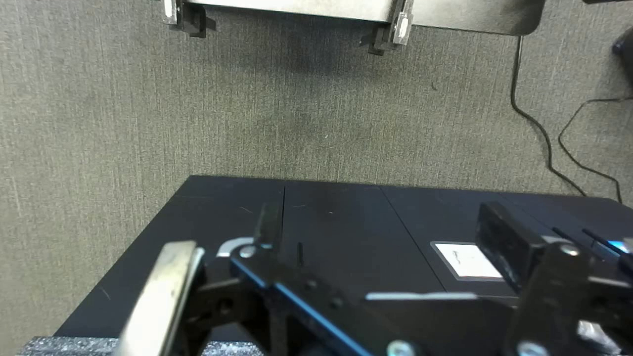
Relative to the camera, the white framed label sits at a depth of 781 mm.
